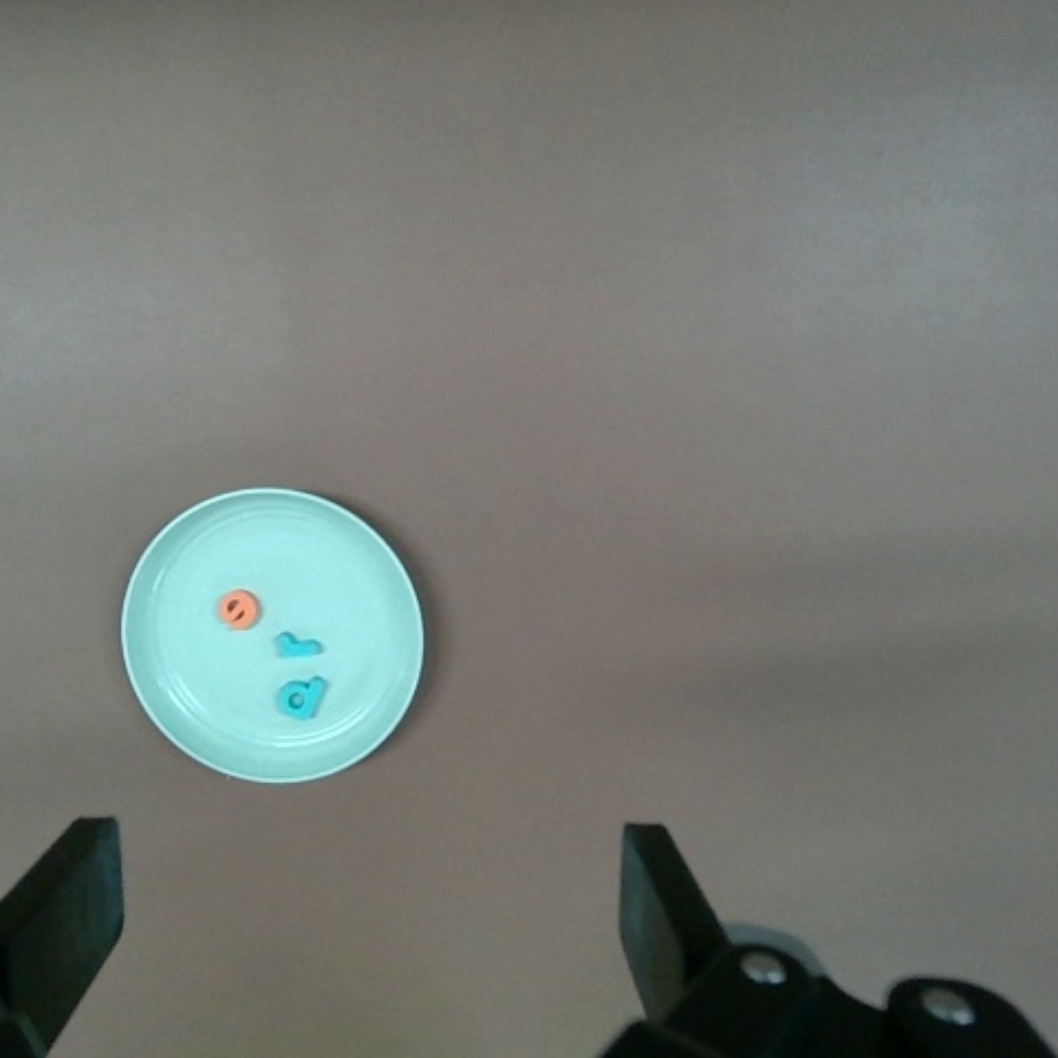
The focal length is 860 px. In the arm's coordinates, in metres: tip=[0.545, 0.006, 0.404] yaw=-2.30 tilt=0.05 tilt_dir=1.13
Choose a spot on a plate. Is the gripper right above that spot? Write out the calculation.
Plate: at (285, 695)
Where the gripper would land: (440, 543)
Gap right in the picture ≈ -0.106 m
Gap up in the picture ≈ -0.102 m
Picture right, in the arm's axes = (cos(yaw), sin(yaw)) = (cos(-2.30), sin(-2.30)) = (-0.666, -0.746)
Picture up, in the arm's axes = (-sin(yaw), cos(yaw)) = (0.746, -0.666)
Move = gap right × picture right + gap up × picture up = -0.106 × (-0.666, -0.746) + (-0.102) × (0.746, -0.666) = (-0.005, 0.147) m
Goal = tip + move = (0.545, 0.006) + (-0.005, 0.147) = (0.540, 0.153) m
Distance to move = √((-0.005)² + 0.147²) = 0.147 m
Lined up (within 0.02 m)? 0.147 ≥ 0.02, so no
